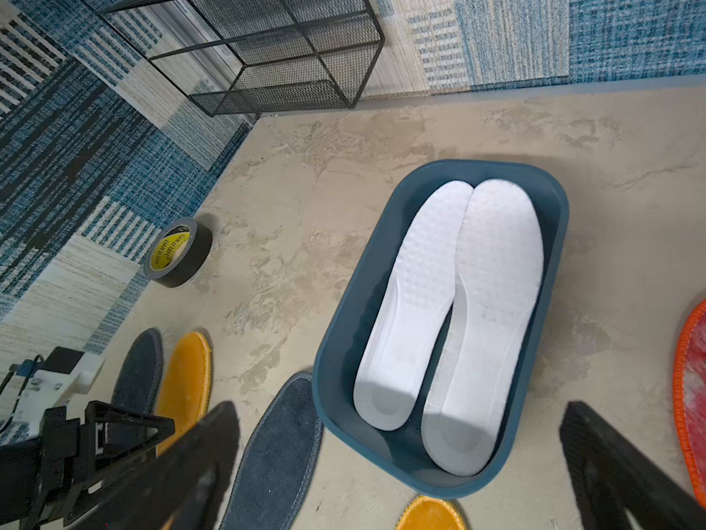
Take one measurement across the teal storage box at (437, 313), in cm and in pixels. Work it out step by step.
Real size: about 25.0 cm
Edges: (393, 475), (480, 161)
Size in pixels = sqrt((480 - 393)^2 + (475 - 161)^2) = 326 px
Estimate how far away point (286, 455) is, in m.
0.317
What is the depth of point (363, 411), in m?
0.293
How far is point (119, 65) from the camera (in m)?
0.558
